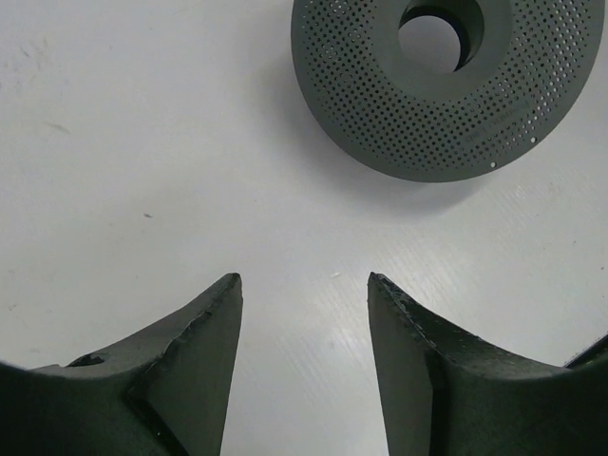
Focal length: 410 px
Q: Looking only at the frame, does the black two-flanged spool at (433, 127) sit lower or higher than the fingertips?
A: Higher.
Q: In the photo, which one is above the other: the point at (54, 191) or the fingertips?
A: The point at (54, 191).
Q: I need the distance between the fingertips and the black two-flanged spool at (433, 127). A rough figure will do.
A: 177 millimeters.
